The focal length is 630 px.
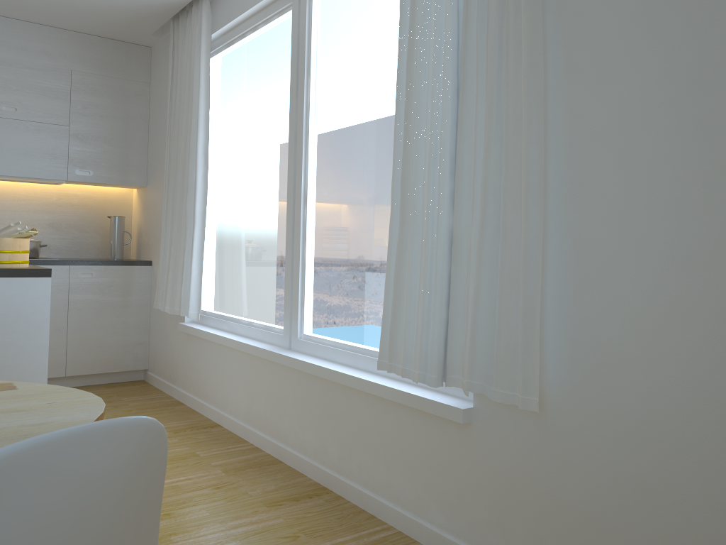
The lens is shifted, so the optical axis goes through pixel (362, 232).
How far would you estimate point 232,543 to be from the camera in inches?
89.3

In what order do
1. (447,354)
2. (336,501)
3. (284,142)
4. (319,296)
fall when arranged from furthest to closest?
(284,142)
(319,296)
(336,501)
(447,354)

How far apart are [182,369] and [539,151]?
3263 mm

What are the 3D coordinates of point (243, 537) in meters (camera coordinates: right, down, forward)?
(-0.44, 1.12, 2.31)

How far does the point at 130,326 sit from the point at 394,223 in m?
3.23

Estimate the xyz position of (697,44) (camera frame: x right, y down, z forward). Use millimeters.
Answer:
(834, -469, 1561)

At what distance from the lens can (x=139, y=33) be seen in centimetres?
485

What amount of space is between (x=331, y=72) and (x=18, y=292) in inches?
69.9

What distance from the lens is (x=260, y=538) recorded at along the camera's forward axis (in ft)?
7.58

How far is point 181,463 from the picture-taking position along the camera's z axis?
3.10 m

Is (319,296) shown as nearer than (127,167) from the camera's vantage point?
Yes

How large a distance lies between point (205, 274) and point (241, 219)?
26.0 inches

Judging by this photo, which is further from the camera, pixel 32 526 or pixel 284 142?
pixel 284 142

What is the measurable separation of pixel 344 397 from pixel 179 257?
1.87 metres

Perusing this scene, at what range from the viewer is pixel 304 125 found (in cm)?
324

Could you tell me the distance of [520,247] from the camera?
191 centimetres

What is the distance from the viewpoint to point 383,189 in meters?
2.73

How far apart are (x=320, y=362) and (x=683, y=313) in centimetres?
171

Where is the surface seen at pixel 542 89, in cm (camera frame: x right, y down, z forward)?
(54, -43, 187)

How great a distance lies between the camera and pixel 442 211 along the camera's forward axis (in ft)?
6.97

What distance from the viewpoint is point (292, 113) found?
3.34m

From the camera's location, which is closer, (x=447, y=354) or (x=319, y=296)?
(x=447, y=354)

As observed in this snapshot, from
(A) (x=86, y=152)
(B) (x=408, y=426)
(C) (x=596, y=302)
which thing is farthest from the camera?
(A) (x=86, y=152)
